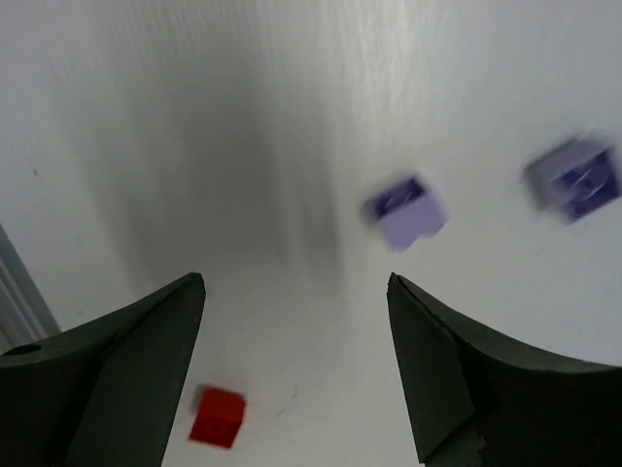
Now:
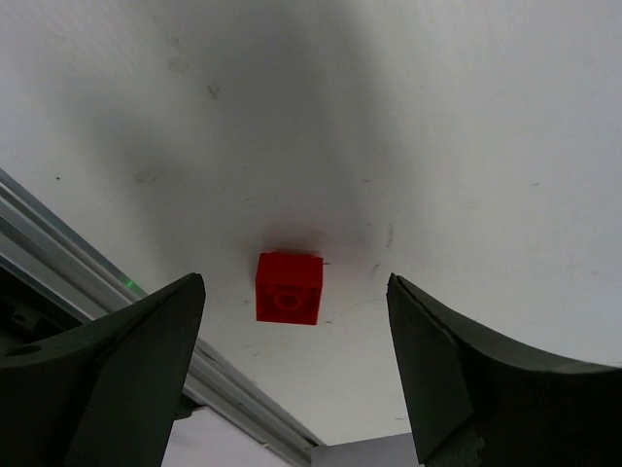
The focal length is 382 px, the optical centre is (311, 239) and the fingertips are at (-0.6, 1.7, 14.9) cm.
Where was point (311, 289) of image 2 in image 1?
[233, 422]
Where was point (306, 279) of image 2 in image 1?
[232, 414]
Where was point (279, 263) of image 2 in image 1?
[216, 397]
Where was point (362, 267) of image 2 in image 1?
[272, 411]
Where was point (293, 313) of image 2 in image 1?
[217, 438]
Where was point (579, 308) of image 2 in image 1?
out of view
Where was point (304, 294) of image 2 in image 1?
[228, 425]
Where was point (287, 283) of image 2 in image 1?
[218, 415]
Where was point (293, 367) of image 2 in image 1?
out of view
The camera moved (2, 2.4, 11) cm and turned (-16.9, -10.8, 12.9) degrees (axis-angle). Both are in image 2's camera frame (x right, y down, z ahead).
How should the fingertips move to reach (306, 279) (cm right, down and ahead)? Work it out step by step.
Match in image 1: (232, 414)
Lens distortion: small
Corrected for the turn = (232, 414) rotated by (16.9, 10.8, -12.9) degrees = (333, 294)
Parallax in x = 333 - 306 = 27 px
Pixels from centre = 333 - 311 = 22 px
Depth = (focal length * move right - pixels from centre * move ahead) / parallax = (382 * 2 - 22 * 11) / 27 = (764 - 242) / 27 = 522 / 27 = 19.3 cm
Right of the camera = (x - centre x) * depth / focal length = (306 - 311) * 19.3 / 382 = -0.3 cm
Down from the camera = (y - centre y) * depth / focal length = (279 - 239) * 19.3 / 382 = 2.0 cm
Offset = (right, down, depth) - fingertips = (-0.3, 2.0, 19.3) - (-0.6, 1.7, 14.9) = (0.3, 0.3, 4.4) cm
Between the fingers? no
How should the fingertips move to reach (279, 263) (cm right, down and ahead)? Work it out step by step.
Match in image 1: (216, 397)
Lens distortion: small
Corrected for the turn = (216, 397) rotated by (16.9, 10.8, -12.9) degrees = (316, 283)
Parallax in x = 316 - 279 = 37 px
Pixels from centre = 316 - 311 = 5 px
Depth = (focal length * move right - pixels from centre * move ahead) / parallax = (382 * 2 - 5 * 11) / 37 = (764 - 55) / 37 = 709 / 37 = 19.2 cm
Right of the camera = (x - centre x) * depth / focal length = (279 - 311) * 19.2 / 382 = -1.6 cm
Down from the camera = (y - centre y) * depth / focal length = (263 - 239) * 19.2 / 382 = 1.2 cm
Offset = (right, down, depth) - fingertips = (-1.6, 1.2, 19.2) - (-0.6, 1.7, 14.9) = (-1.0, -0.5, 4.3) cm
Between the fingers? no
